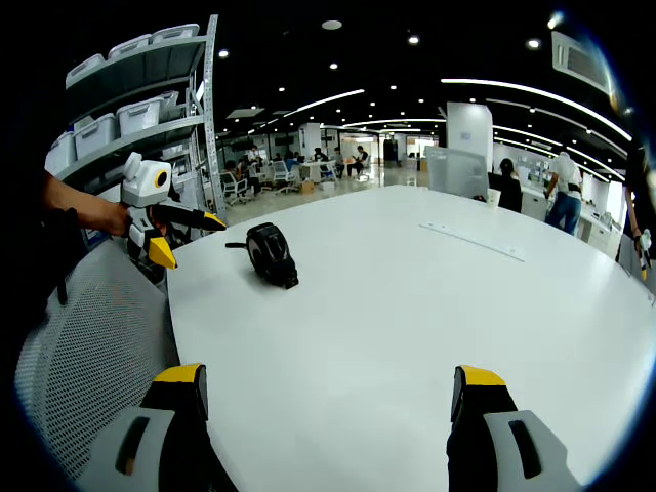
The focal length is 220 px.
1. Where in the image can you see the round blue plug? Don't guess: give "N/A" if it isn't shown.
N/A
